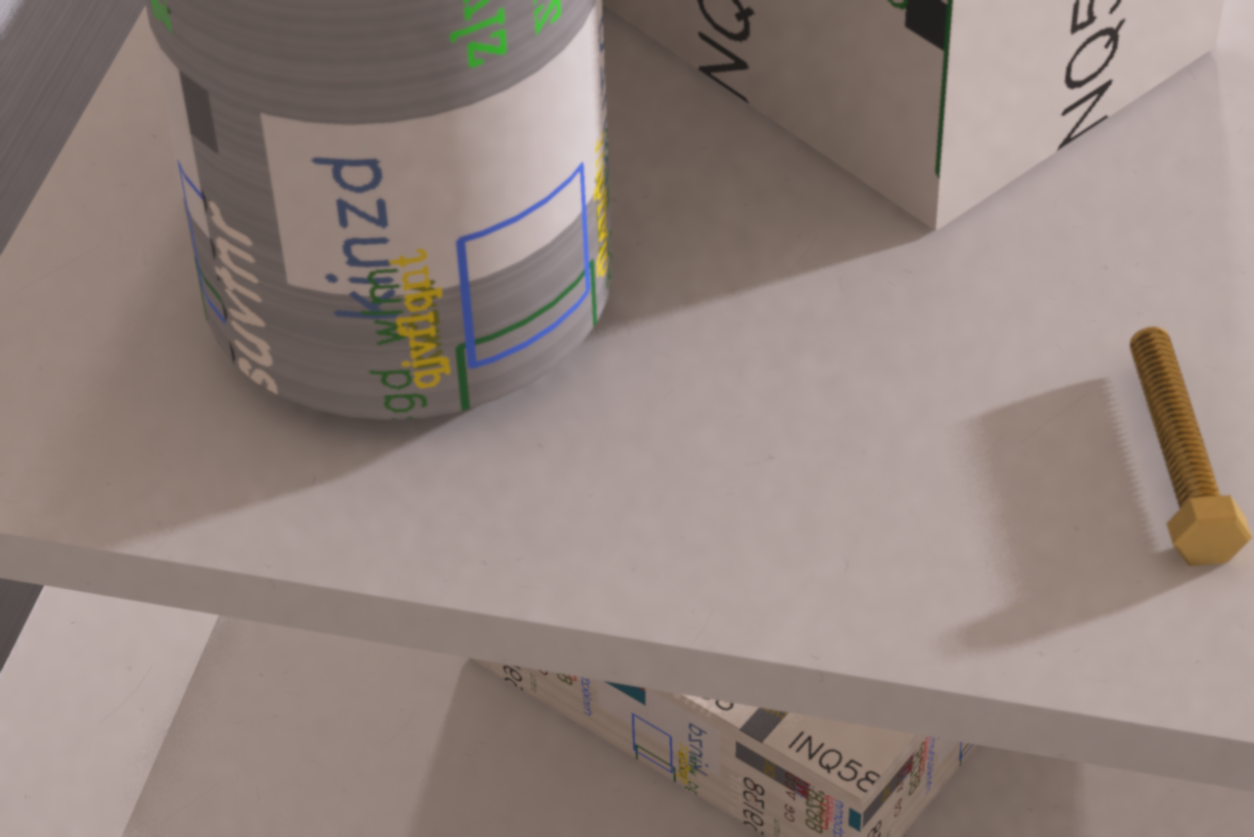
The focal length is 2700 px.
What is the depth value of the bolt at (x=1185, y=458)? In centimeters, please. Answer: 36.8
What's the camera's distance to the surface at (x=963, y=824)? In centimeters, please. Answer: 50.3
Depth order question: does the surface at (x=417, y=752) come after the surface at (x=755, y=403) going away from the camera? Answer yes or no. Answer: Yes
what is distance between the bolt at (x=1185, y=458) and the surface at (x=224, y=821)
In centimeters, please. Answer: 21.8
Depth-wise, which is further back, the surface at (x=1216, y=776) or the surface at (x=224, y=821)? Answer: surface at (x=224, y=821)
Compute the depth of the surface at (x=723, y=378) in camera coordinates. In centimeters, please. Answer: 39.1
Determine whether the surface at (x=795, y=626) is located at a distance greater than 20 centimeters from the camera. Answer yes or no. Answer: Yes
